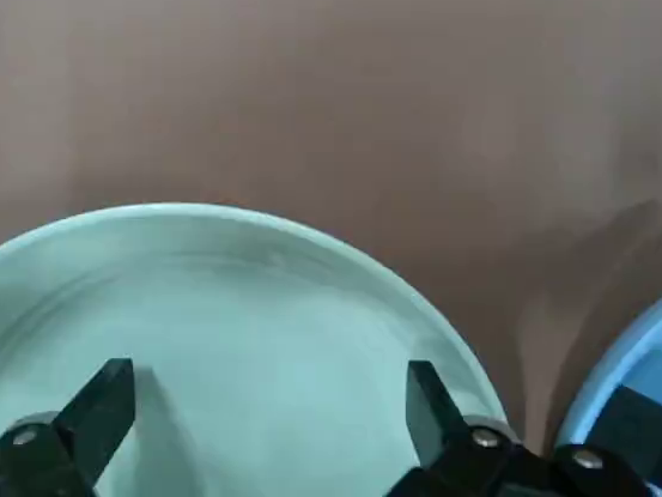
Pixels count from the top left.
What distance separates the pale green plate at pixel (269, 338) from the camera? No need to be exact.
150 millimetres

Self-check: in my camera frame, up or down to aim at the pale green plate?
Up

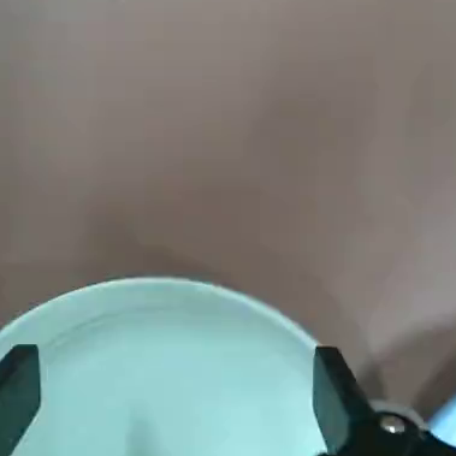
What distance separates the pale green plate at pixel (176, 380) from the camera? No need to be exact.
214 millimetres

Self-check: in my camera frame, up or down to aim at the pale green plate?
Down

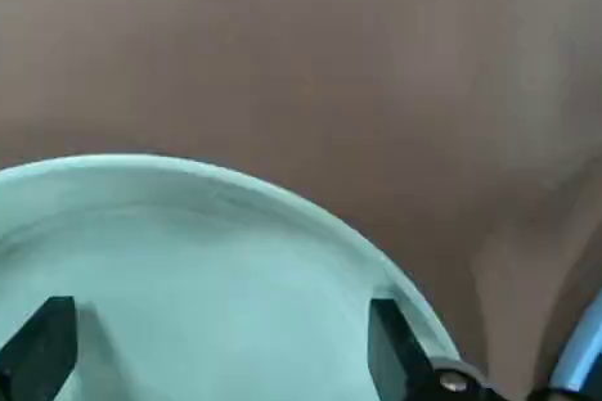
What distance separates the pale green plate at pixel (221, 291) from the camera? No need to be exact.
151 millimetres

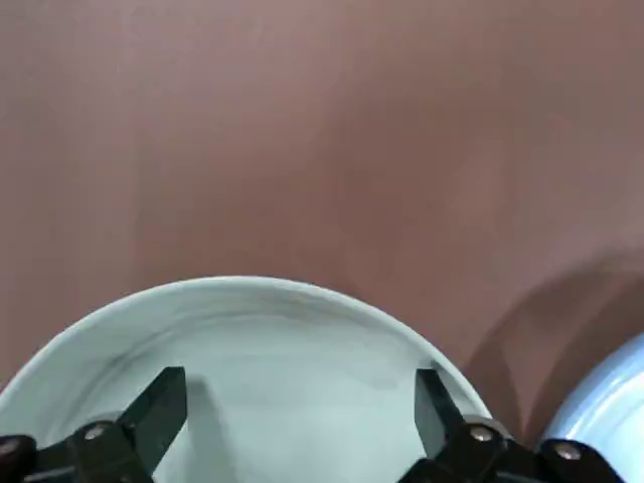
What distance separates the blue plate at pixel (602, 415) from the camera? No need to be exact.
149 millimetres

